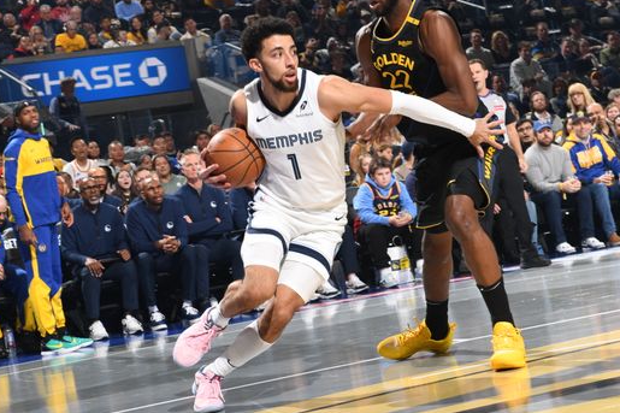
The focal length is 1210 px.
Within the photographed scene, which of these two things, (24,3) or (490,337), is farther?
(24,3)

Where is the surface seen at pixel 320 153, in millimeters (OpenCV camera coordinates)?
(51, -250, 5693)

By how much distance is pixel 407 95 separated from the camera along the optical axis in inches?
218

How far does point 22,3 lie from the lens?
17933 mm

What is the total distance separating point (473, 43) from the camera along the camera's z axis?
17.4 metres

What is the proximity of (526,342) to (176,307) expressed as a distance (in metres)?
5.33

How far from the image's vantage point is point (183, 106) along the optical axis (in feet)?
54.9

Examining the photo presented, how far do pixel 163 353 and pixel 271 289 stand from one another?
3.10 metres

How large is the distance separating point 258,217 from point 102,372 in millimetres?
2526

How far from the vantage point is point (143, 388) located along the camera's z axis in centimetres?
677

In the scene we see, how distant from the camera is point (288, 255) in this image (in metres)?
5.66

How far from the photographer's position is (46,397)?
6946 mm

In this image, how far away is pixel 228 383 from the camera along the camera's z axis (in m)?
6.53

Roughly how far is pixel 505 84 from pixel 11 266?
9.09 meters

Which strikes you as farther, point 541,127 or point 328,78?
point 541,127

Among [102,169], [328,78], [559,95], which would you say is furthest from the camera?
[559,95]

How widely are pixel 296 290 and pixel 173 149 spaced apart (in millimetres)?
9593

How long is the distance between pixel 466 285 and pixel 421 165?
14.7ft

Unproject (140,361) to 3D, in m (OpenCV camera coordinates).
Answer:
(-1.14, 1.04, 8.13)

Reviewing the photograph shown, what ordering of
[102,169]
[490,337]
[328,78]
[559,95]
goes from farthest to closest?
[559,95] → [102,169] → [490,337] → [328,78]

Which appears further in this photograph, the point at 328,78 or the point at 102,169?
the point at 102,169

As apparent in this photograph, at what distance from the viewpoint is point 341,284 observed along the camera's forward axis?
1194 cm

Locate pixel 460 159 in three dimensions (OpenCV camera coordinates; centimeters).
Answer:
(75, -23, 602)
